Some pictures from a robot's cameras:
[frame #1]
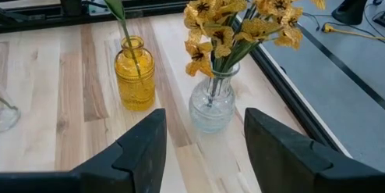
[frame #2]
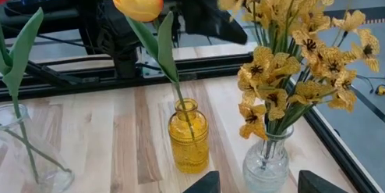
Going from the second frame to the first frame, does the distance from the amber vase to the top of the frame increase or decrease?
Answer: decrease
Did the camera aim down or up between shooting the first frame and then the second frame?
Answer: up
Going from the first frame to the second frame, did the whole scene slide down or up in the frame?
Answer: down
